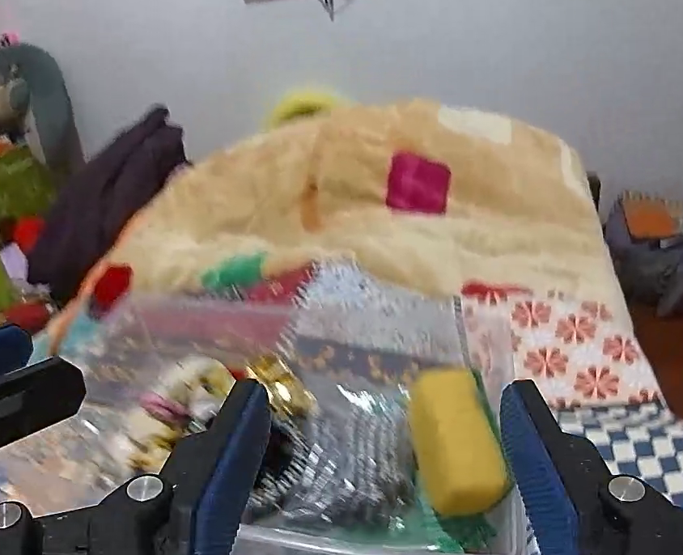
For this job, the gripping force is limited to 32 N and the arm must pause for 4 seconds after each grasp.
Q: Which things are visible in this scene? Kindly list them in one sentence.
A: In view are dark gripper fingers, a transparent bag, a yellow block, a crinkled silvery item, a cream blanket, patterned fabrics, a dark garment and a pale wall.
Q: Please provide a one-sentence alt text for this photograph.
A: A gripper is positioned over a transparent bag of assorted items, with a large cream blanket behind it.
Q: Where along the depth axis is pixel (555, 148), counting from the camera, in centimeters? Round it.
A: About 71cm.
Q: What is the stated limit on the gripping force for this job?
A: 32 N
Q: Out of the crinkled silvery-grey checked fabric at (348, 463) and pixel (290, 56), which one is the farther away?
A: Pixel (290, 56).
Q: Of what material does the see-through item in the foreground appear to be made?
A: Clear, flexible plastic
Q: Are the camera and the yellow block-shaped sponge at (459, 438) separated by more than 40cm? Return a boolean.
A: False
